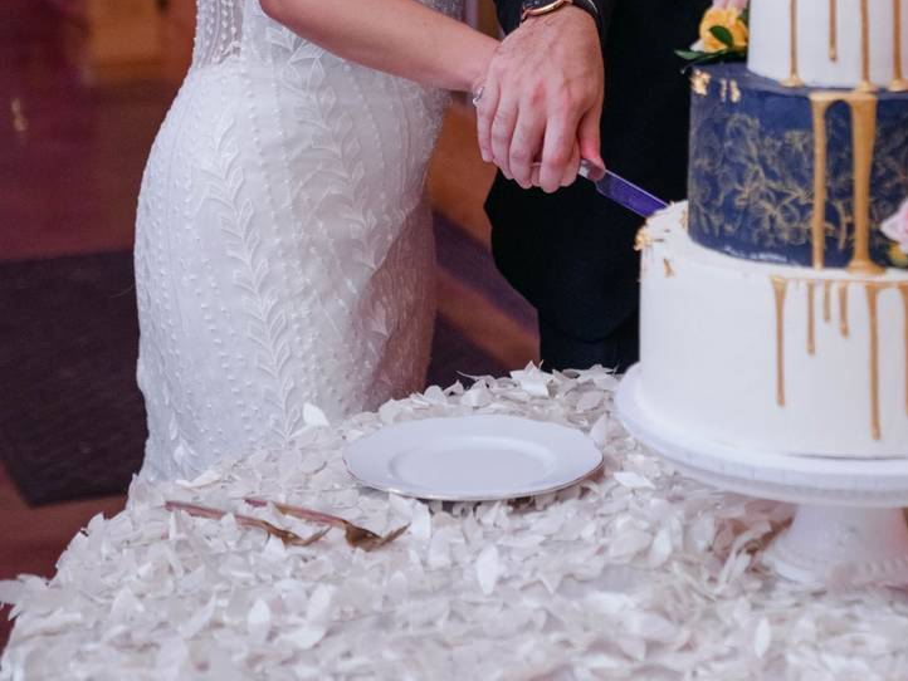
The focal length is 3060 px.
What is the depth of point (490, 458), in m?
2.394
